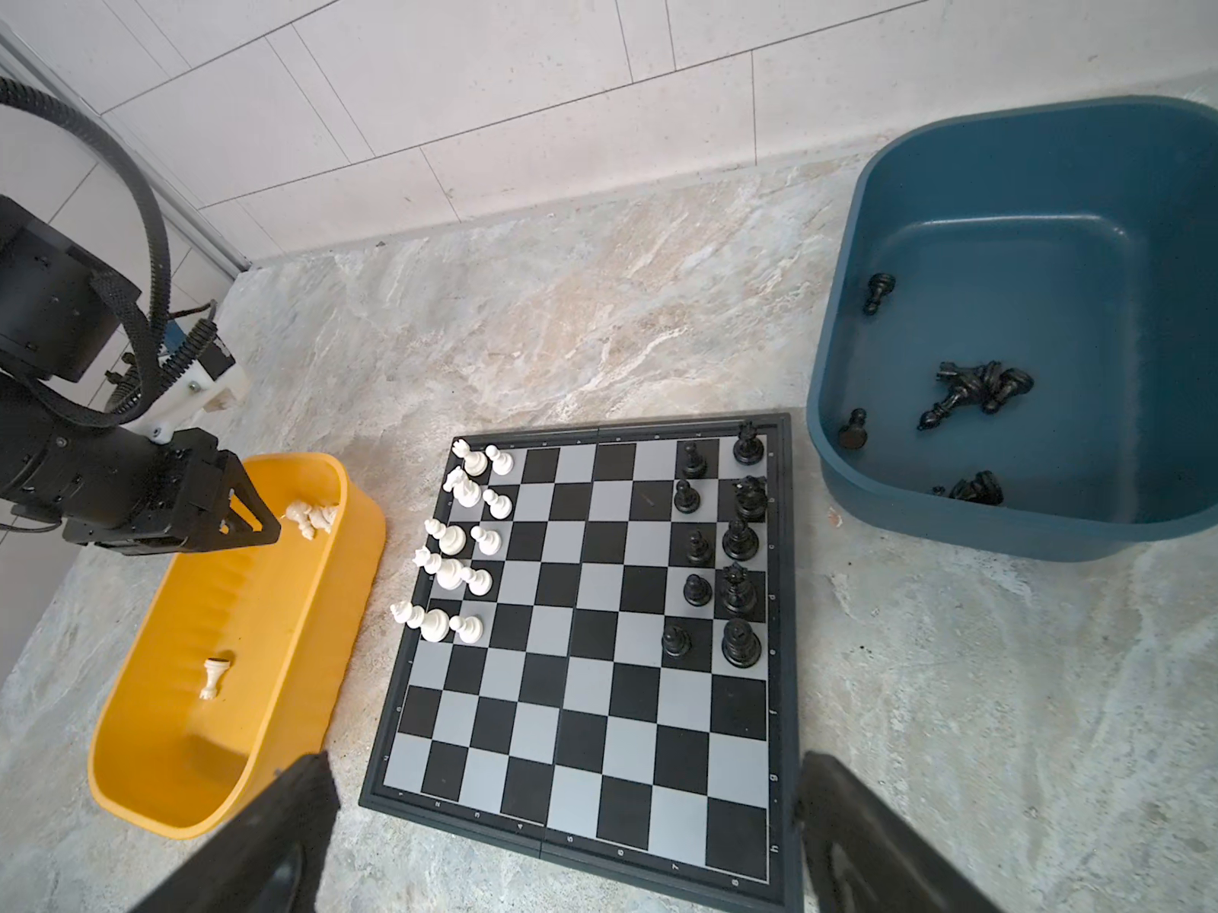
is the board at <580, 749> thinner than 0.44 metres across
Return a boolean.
True
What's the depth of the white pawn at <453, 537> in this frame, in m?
I'd say 0.37 metres.
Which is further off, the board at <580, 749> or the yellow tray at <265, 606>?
Farther: the yellow tray
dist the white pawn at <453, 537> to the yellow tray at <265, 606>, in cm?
Roughly 21 centimetres.
